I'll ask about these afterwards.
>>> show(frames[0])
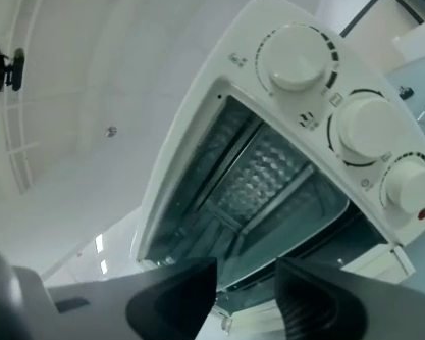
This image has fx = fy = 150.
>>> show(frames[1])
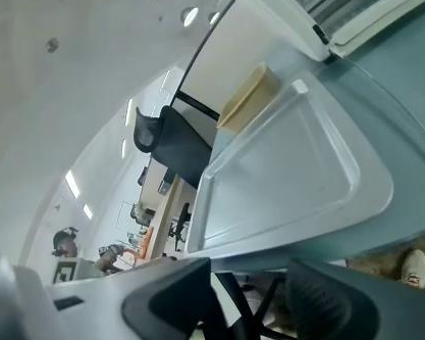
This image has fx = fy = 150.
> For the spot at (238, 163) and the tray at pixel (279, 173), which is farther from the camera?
the spot at (238, 163)
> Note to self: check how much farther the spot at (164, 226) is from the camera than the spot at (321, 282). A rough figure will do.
0.9 m
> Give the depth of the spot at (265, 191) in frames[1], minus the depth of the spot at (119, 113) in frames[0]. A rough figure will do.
-2.7 m
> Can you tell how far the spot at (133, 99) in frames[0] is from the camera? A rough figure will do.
3.0 m
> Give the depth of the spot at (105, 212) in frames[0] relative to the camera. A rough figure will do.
2.4 m
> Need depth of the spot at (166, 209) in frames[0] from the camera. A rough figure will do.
0.2 m
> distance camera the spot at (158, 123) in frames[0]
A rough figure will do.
3.9 m
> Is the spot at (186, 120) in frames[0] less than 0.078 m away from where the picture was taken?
no
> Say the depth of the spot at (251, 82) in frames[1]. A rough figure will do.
0.3 m
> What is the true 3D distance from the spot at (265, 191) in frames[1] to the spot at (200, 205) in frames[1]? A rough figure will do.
0.2 m
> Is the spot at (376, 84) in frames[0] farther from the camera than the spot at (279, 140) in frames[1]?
no
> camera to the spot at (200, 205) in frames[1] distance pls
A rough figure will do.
0.3 m
